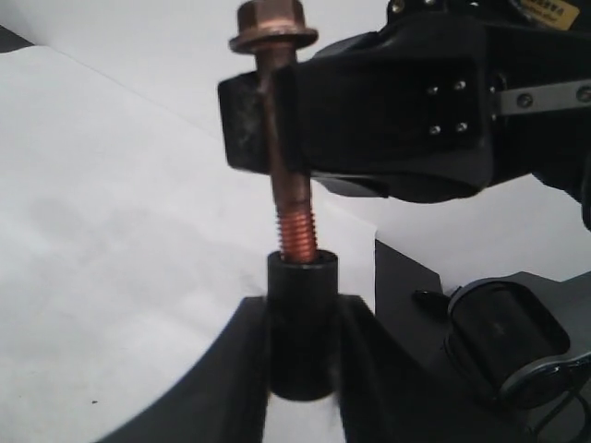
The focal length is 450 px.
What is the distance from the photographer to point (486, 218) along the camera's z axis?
24.76 inches

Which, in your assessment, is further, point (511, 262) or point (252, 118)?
point (511, 262)

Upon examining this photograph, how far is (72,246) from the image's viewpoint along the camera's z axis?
40.4 cm

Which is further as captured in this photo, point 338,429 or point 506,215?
point 506,215

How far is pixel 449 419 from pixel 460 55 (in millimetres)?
88

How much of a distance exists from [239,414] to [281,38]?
0.076 metres

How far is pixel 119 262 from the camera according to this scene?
414 mm

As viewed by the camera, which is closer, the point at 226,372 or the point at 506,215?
the point at 226,372

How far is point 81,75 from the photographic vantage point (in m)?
0.667

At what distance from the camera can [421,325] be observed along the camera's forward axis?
56.0 cm

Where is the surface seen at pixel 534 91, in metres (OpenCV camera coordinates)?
(0.071, -0.033, 0.138)

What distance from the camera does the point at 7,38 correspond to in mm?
685

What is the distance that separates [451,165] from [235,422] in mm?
85

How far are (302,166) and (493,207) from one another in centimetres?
57.6

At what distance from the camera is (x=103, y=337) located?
13.69 inches

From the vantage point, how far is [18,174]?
1.463ft

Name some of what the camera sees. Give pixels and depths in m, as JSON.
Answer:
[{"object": "bolt", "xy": [282, 197], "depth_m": 0.109}, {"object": "sleeve", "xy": [302, 287], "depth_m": 0.104}]

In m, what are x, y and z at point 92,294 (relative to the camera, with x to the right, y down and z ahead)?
(-0.165, 0.076, 0.373)
